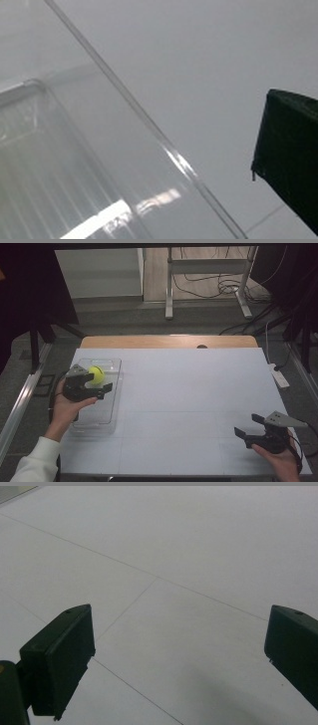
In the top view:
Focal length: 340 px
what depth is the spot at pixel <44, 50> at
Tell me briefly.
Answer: Somewhere near 23.6 cm.
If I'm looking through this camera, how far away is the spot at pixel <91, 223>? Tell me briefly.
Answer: Maybe 19.1 cm.
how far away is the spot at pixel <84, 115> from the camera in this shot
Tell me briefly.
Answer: 22.1 cm, roughly.
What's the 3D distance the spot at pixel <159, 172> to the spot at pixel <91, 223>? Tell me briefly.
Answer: Best guess: 5.7 cm.
